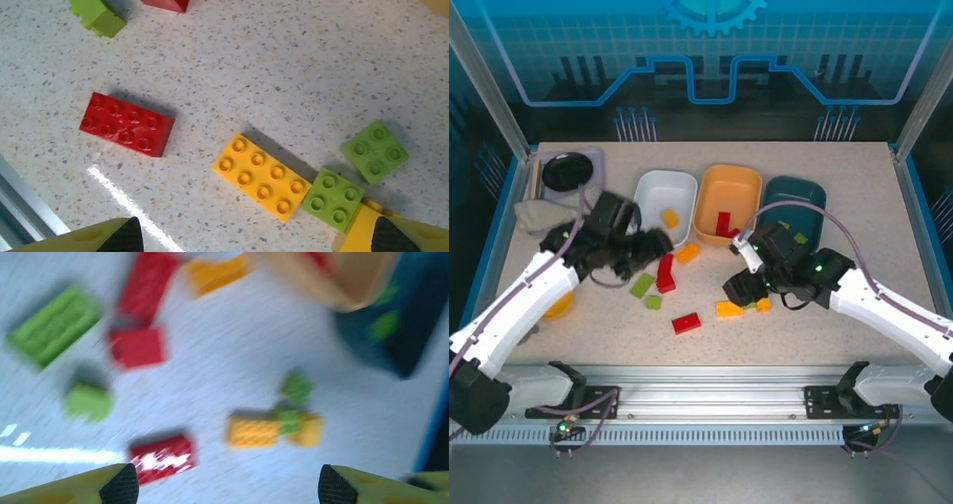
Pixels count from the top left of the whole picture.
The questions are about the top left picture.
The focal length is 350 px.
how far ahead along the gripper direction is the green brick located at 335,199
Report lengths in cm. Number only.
10.7
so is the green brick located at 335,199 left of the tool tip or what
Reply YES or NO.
NO.
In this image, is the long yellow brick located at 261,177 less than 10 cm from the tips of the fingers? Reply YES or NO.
NO.
